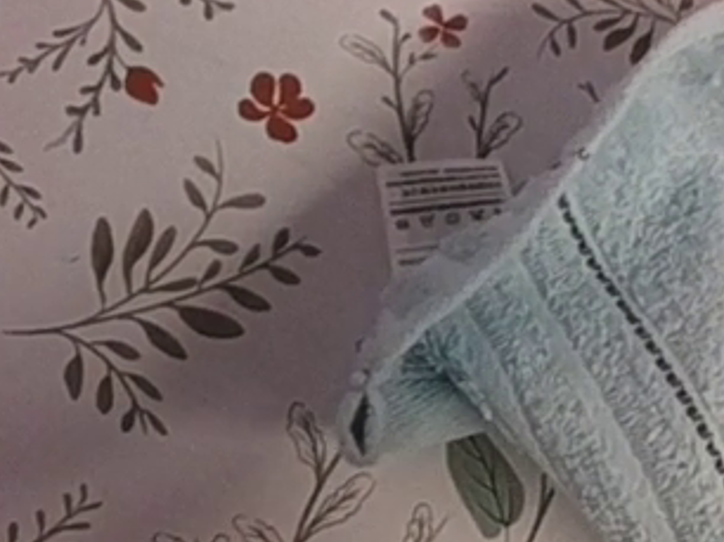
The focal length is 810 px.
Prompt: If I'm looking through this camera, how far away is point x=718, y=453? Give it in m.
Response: 0.135 m.

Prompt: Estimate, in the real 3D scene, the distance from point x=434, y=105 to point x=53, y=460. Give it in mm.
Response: 116 mm.

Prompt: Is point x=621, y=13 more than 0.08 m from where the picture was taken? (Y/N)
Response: Y.

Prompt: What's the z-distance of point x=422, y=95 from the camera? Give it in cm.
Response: 18.4 cm.

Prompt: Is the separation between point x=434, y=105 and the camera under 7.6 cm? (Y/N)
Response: N.

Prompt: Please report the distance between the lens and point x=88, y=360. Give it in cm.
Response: 16.2 cm.

